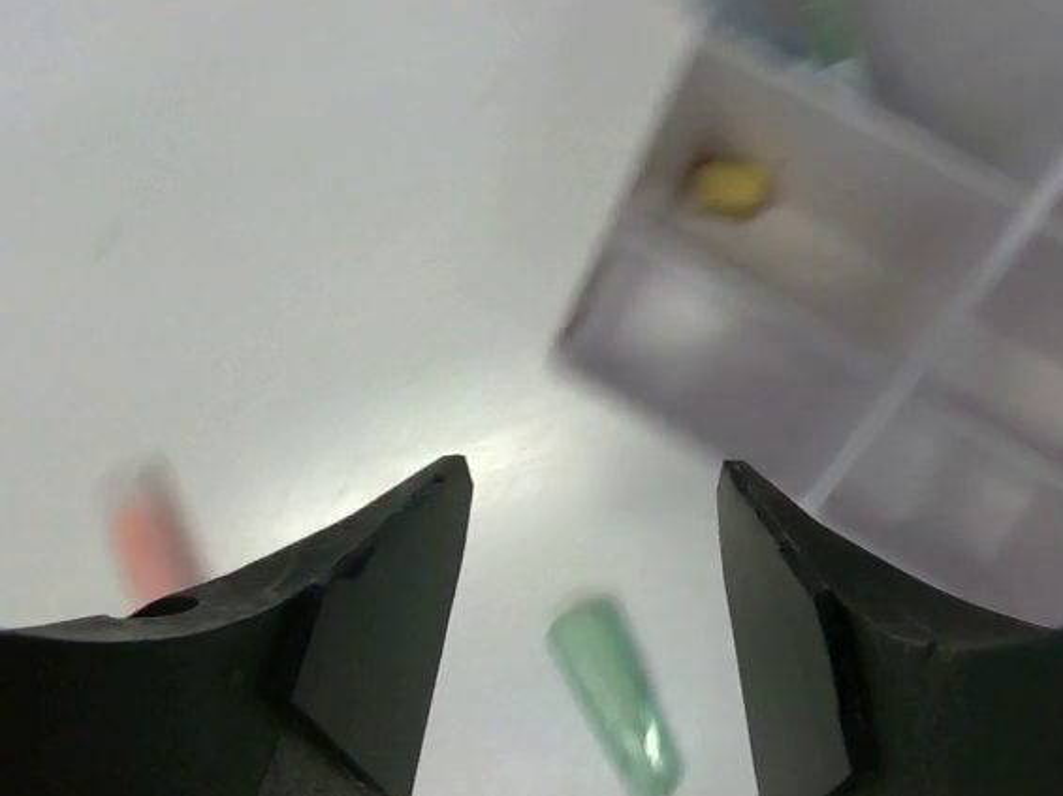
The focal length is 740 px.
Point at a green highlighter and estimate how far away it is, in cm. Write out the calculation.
Position in the image: (591, 642)
Endpoints: (589, 719), (649, 688)
Size in the image = √((649 − 589)² + (719 − 688)²) = 68 px
Physical size ≈ 2.8 cm
Distance from the camera = focal length × physical size / size in the image = 740 × 2.8 / 68 = 30.5 cm
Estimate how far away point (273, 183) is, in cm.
31.1
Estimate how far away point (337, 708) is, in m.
0.083
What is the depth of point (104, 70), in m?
0.315
